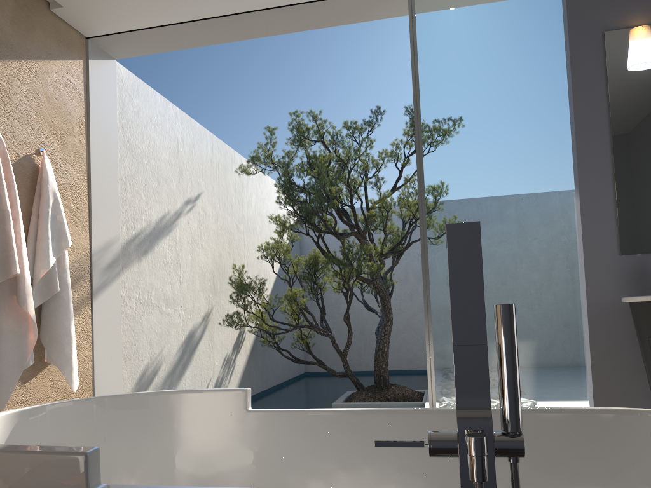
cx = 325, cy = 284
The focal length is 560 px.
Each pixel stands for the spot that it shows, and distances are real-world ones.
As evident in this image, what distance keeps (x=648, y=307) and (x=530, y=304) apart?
0.78 meters

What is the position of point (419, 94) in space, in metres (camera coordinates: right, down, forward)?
(0.59, -1.19, 3.50)

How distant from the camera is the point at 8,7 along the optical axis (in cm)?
329

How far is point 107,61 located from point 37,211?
1.52 meters

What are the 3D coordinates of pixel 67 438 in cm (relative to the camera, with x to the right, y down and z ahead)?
(-81, 48, 177)

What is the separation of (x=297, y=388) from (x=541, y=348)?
4.97 m

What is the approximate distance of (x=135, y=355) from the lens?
14.5 feet

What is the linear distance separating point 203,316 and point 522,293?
3386 mm

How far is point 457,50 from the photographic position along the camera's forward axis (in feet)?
11.4

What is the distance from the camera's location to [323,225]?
20.7ft

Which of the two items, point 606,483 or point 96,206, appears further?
point 96,206

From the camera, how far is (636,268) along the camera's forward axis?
3.09 m

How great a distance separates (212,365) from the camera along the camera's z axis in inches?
230

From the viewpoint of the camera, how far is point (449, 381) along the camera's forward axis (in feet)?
11.1

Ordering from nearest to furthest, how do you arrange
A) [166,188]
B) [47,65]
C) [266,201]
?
[47,65], [166,188], [266,201]

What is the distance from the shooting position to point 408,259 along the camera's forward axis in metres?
9.30

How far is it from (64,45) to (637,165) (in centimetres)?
366

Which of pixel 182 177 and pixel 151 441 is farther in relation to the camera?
pixel 182 177

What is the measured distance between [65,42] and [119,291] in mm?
1756

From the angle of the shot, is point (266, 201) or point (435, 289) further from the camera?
point (266, 201)

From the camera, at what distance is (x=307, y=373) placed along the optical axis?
31.4 ft

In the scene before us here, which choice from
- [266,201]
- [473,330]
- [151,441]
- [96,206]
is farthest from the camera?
[266,201]

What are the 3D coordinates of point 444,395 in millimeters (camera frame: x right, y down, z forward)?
(715, 669, 3393)
